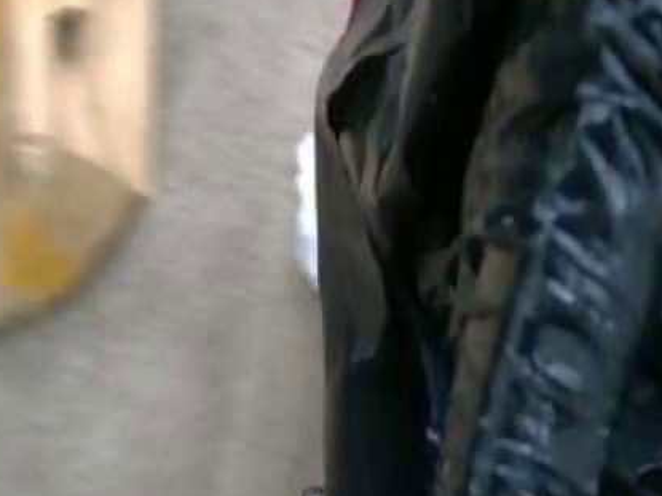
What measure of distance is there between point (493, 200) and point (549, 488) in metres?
0.023

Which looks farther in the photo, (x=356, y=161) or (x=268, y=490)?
(x=268, y=490)

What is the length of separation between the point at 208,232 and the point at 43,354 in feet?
0.287

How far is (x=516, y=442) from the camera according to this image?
7.7 centimetres

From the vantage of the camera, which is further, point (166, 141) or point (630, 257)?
point (166, 141)

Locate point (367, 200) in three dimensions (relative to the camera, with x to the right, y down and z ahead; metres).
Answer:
(0.005, -0.005, 0.119)

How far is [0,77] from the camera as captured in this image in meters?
0.336

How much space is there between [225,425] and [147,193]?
9.3 cm

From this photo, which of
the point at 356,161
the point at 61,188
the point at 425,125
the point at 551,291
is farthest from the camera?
the point at 61,188

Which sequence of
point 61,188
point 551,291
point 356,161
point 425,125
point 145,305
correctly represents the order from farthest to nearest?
point 145,305
point 61,188
point 356,161
point 425,125
point 551,291

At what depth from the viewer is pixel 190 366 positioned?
1.193 feet

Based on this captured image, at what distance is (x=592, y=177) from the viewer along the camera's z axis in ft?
0.252

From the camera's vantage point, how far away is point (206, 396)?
360 mm

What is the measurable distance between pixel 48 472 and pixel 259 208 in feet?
0.450

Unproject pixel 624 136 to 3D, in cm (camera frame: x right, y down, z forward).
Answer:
(2.9, -0.8, 7.6)

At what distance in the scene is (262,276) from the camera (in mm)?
385

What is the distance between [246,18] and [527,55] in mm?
366

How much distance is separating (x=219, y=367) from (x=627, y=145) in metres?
0.305

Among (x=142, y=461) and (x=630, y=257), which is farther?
(x=142, y=461)

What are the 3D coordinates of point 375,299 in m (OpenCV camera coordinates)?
(0.007, 0.006, 0.121)

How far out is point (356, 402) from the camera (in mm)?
125

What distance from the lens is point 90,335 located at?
359 mm

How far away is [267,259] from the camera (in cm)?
38.9
